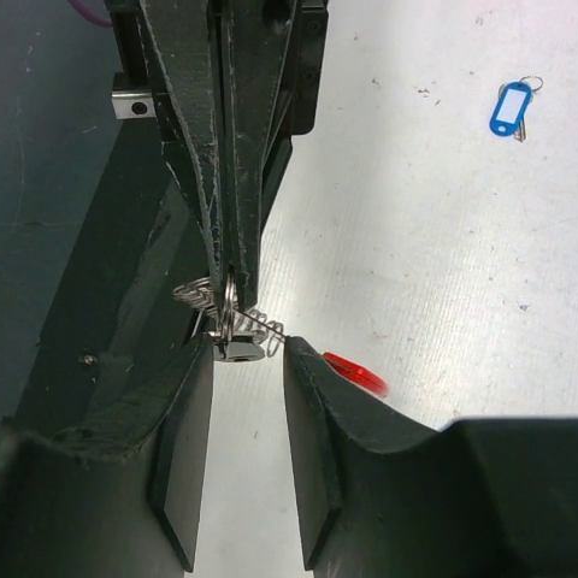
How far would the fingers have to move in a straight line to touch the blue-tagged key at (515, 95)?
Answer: Approximately 37.0 cm.
